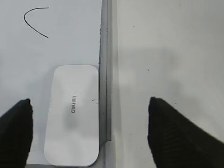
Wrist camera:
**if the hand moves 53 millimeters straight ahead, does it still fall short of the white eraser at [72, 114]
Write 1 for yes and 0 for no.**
1

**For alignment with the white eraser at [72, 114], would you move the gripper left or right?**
left

